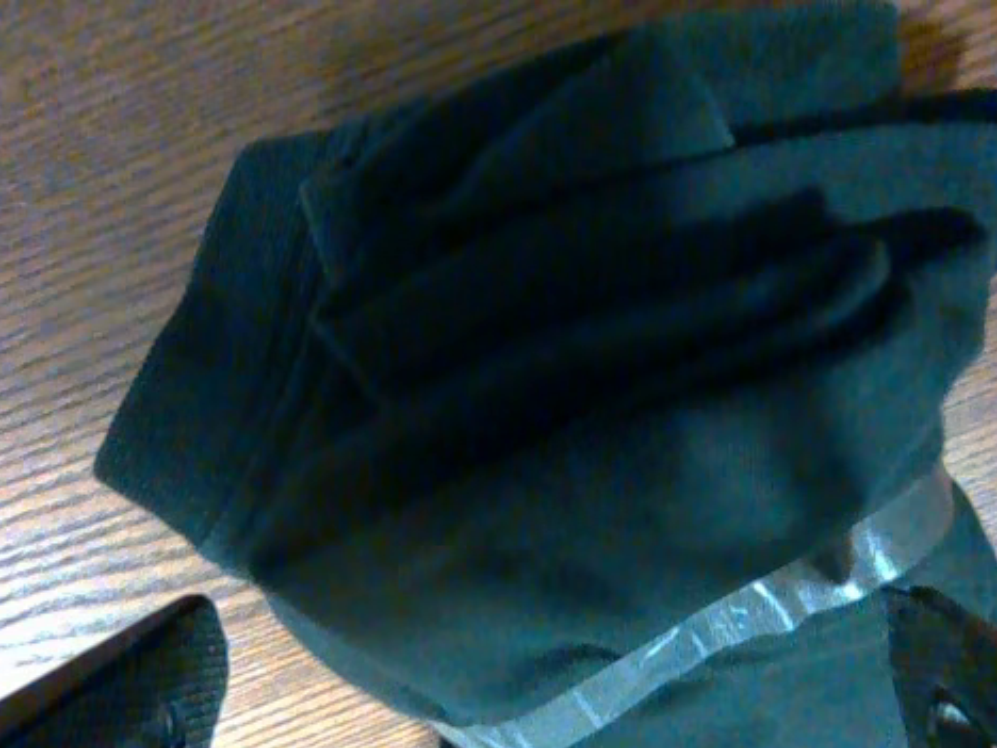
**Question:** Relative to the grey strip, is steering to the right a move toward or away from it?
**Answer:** Toward

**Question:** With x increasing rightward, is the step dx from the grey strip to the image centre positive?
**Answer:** No

